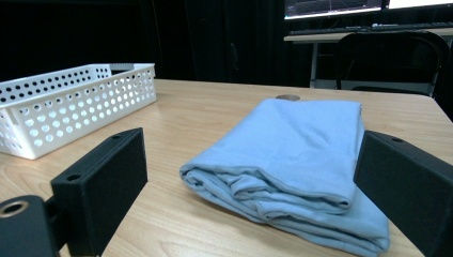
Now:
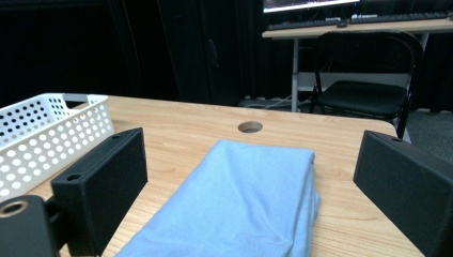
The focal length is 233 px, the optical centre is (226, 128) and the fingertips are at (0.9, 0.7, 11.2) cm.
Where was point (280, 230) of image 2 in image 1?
[343, 150]
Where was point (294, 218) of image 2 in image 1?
[354, 142]
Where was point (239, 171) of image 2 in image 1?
[291, 116]
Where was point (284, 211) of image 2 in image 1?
[344, 138]
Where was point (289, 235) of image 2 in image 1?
[351, 153]
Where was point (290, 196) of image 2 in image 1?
[346, 129]
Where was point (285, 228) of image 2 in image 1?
[347, 149]
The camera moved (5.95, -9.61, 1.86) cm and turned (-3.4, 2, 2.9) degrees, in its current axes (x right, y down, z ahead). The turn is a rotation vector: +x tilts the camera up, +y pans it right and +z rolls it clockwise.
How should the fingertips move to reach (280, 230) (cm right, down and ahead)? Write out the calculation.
Match in image 1: (343, 150)
Lens distortion: small
With the camera's turn undone = (343, 150) rotated by (3.4, -2, -2.9) degrees = (333, 130)
Shift in y = 130 − 230 = -100 px
Pixels from centre = 130 − 128 = 2 px
Depth = (focal length × move down − pixels from centre × move ahead) / shift = (233 × (-9.61) − 2 × 1.86) / (-100) = (-2239.13 − 3.72) / (-100) = -2242.85 / (-100) = 22.4 cm
Right of the camera = (x − centre x) × depth / focal length = (280 − 226) × 22.4 / 233 = 5.2 cm
Down from the camera = (y − centre y) × depth / focal length = (230 − 128) × 22.4 / 233 = 9.8 cm
Offset = (right, down, depth) − fingertips = (5.2, 9.8, 22.4) − (0.9, 0.7, 11.2) = (4.3, 9.1, 11.2) cm
Between the fingers? no
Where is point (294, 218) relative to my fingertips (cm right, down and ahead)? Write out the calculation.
Match in image 1: (354, 142)
Lens distortion: small
With the camera's turn undone = (354, 142) rotated by (3.4, -2, -2.9) degrees = (344, 122)
Shift in y = 122 − 218 = -96 px
Pixels from centre = 122 − 128 = -6 px
Depth = (focal length × move down − pixels from centre × move ahead) / shift = (233 × (-9.61) − (-6) × 1.86) / (-96) = (-2239.13 − (-11.16)) / (-96) = -2227.97 / (-96) = 23.2 cm
Right of the camera = (x − centre x) × depth / focal length = (294 − 226) × 23.2 / 233 = 6.8 cm
Down from the camera = (y − centre y) × depth / focal length = (218 − 128) × 23.2 / 233 = 9.0 cm
Offset = (right, down, depth) − fingertips = (6.8, 9.0, 23.2) − (0.9, 0.7, 11.2) = (5.9, 8.3, 12.0) cm
Between the fingers? no
